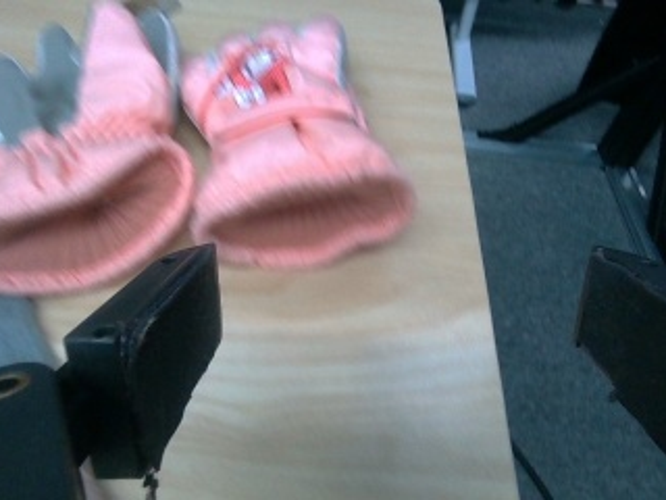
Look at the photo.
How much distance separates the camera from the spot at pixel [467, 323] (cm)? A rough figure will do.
Approx. 20 cm

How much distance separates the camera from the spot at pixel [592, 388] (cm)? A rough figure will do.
Approx. 83 cm

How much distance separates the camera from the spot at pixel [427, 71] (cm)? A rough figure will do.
Approx. 34 cm

